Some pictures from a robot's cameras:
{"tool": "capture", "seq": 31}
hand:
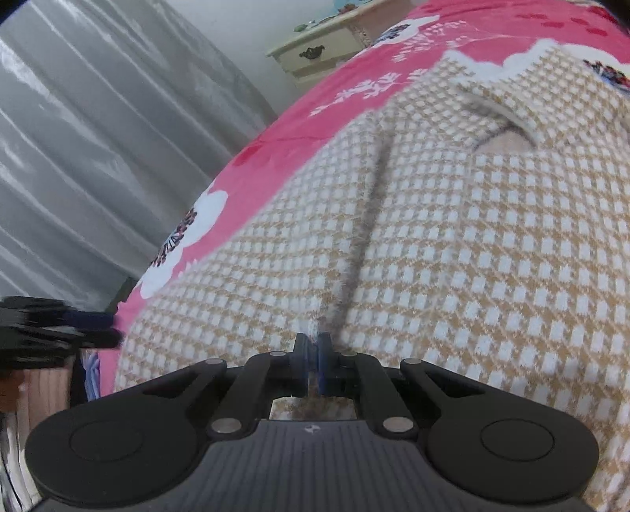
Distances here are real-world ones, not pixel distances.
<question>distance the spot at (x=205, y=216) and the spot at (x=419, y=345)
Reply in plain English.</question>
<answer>Straight-line distance, the spot at (x=205, y=216) to the spot at (x=419, y=345): 32.2 centimetres.</answer>
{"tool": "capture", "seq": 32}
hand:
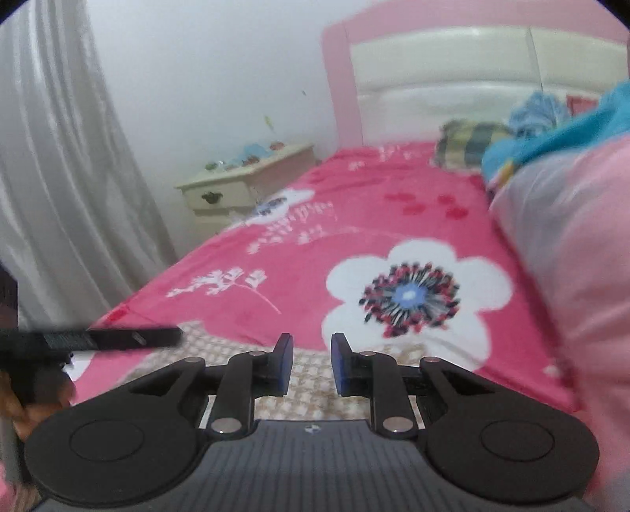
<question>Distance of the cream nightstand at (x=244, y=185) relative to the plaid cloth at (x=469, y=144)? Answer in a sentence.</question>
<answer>The cream nightstand at (x=244, y=185) lies at a distance from the plaid cloth at (x=469, y=144) of about 72.0 centimetres.</answer>
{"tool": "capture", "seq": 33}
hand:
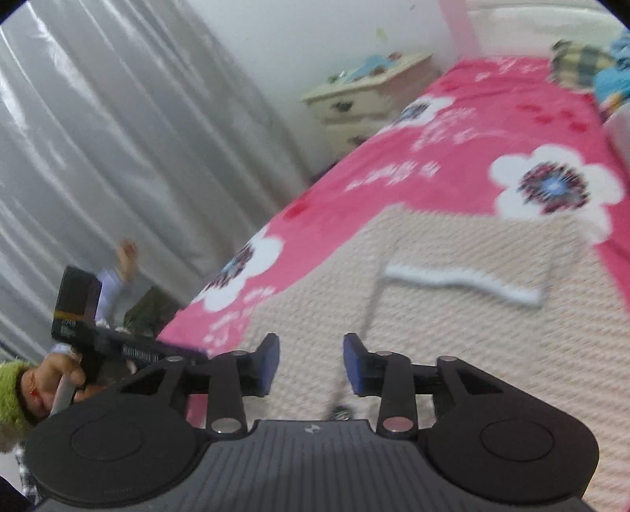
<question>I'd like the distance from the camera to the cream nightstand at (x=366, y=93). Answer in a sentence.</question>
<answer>Seen from the camera, the cream nightstand at (x=366, y=93) lies at a depth of 94.3 centimetres.</answer>
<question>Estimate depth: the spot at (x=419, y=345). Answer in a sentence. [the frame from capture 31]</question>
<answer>Looking through the camera, the spot at (x=419, y=345) is about 14.0 centimetres away.</answer>
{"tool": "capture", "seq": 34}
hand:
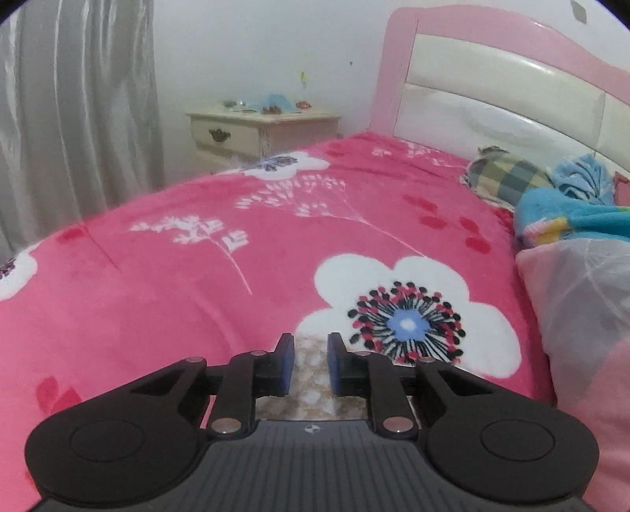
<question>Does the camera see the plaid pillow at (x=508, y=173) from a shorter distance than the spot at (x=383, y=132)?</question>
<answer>yes</answer>
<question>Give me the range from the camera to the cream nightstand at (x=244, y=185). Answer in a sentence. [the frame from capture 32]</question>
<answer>The z-distance from the camera to the cream nightstand at (x=244, y=185) is 97.6 centimetres.</answer>
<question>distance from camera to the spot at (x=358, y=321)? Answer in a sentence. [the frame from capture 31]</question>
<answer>Relative to the camera, the spot at (x=358, y=321) sits at a depth of 16.8 centimetres.</answer>
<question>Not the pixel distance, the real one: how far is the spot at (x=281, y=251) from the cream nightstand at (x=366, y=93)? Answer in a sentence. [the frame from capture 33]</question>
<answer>The Euclidean distance from the spot at (x=281, y=251) to the cream nightstand at (x=366, y=93) measures 79.0 centimetres.</answer>
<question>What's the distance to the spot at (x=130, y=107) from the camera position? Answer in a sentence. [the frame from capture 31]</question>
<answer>The camera is separated from the spot at (x=130, y=107) by 85.8 centimetres.</answer>
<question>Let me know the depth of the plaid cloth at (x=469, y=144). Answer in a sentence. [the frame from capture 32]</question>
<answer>The camera depth at the plaid cloth at (x=469, y=144) is 57.0 centimetres.</answer>
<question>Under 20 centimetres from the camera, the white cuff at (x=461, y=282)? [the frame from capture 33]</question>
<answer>no</answer>
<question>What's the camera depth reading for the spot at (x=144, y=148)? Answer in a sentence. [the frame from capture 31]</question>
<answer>The camera sees the spot at (x=144, y=148) at a depth of 95.7 centimetres.</answer>
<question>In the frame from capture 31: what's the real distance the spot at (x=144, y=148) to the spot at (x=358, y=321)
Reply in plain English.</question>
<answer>Straight-line distance, the spot at (x=144, y=148) to the spot at (x=358, y=321): 116.3 centimetres.</answer>
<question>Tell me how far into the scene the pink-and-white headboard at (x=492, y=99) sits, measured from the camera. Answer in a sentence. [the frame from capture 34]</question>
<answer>Measured from the camera, the pink-and-white headboard at (x=492, y=99) is 60.5 centimetres away.</answer>
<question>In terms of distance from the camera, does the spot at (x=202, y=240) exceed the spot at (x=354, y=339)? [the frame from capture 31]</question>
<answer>yes</answer>
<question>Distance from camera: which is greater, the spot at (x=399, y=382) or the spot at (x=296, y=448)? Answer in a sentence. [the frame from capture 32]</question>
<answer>Comparing the spot at (x=399, y=382) with the spot at (x=296, y=448), the object at greater depth is the spot at (x=399, y=382).</answer>
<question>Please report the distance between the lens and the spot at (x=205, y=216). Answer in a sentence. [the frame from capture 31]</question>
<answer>Seen from the camera, the spot at (x=205, y=216) lies at a depth of 37.1 centimetres.</answer>
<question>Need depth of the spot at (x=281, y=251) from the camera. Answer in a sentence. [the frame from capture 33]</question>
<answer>The estimated depth of the spot at (x=281, y=251) from the camera is 52.8 centimetres.</answer>
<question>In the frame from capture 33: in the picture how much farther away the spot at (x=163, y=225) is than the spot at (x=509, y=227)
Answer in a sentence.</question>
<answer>The additional distance from the camera to the spot at (x=163, y=225), beyond the spot at (x=509, y=227), is 89.0 centimetres.</answer>
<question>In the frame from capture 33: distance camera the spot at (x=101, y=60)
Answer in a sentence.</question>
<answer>In camera coordinates, the spot at (x=101, y=60) has a depth of 75.1 centimetres.</answer>
